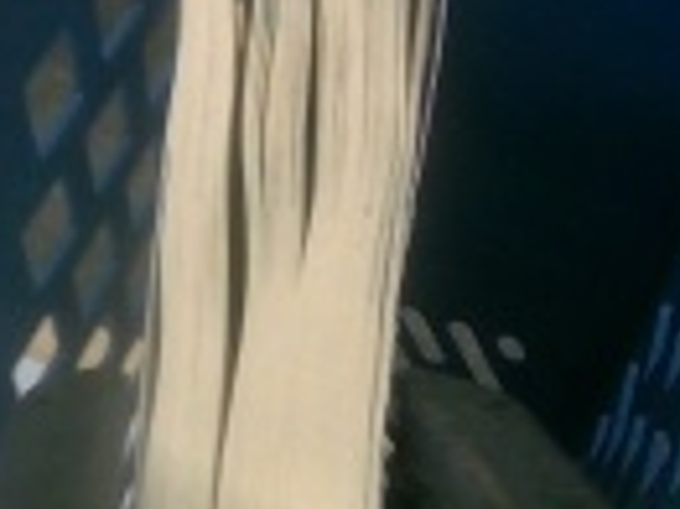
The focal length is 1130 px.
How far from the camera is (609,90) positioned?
0.192 m

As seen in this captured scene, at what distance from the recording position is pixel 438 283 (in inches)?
9.54

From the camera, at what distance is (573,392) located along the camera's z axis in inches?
9.93

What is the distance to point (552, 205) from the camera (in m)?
0.215

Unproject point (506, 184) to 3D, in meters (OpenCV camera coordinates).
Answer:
(0.029, -0.012, 0.216)

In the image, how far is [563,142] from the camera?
204mm

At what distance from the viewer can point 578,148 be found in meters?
0.204

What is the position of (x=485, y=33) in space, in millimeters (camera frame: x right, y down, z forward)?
(22, -35, 191)

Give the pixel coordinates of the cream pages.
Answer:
(303, 153)

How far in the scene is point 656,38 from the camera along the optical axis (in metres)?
0.182

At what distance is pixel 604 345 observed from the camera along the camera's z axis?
0.239m
